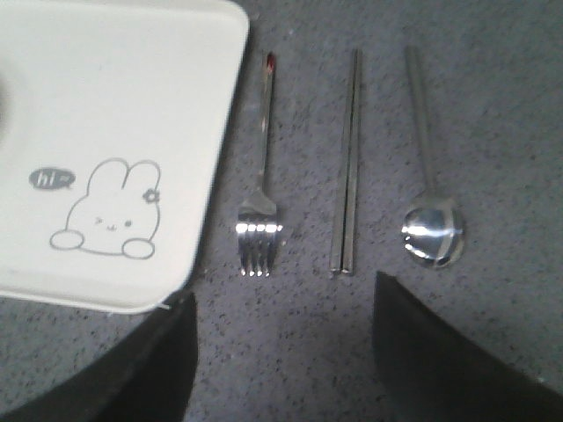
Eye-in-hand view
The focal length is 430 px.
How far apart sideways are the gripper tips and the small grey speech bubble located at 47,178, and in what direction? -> 16.1 centimeters to the left
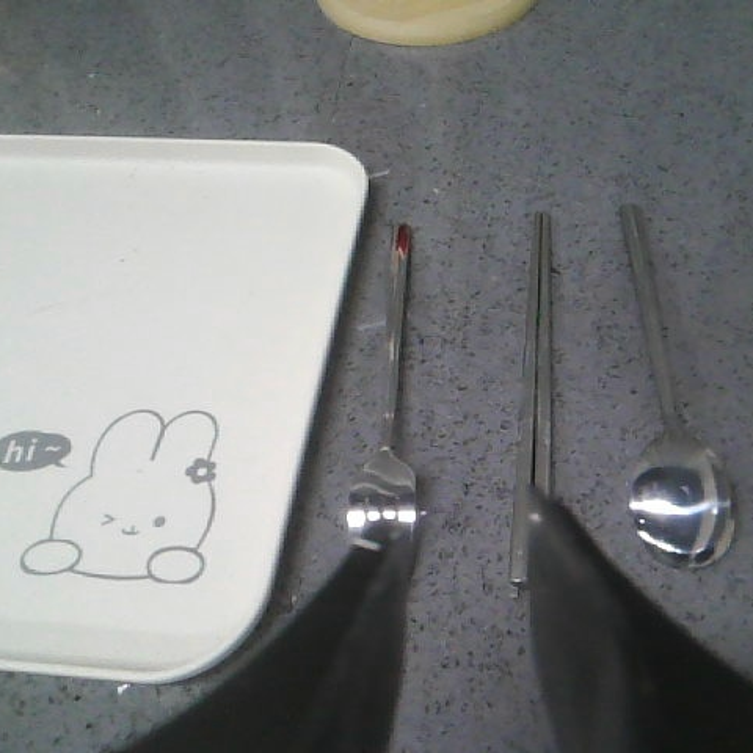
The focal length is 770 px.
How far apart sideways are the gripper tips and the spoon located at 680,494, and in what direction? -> 7.7 centimeters to the right
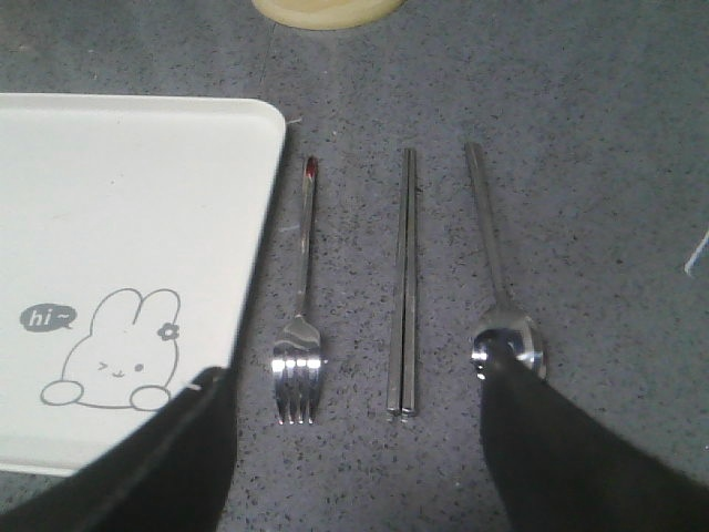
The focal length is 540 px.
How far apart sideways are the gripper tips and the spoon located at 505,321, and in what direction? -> 7.8 centimeters to the right
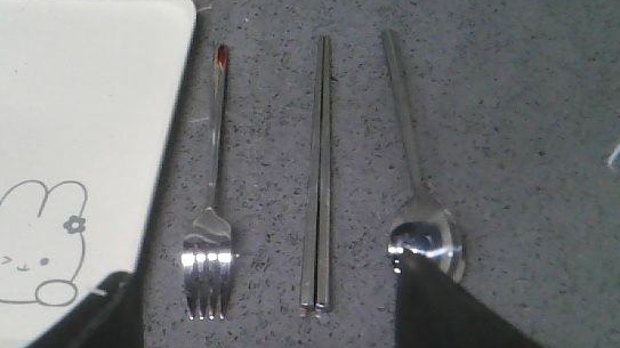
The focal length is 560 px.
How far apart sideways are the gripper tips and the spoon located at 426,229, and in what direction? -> 7.9 centimeters to the right
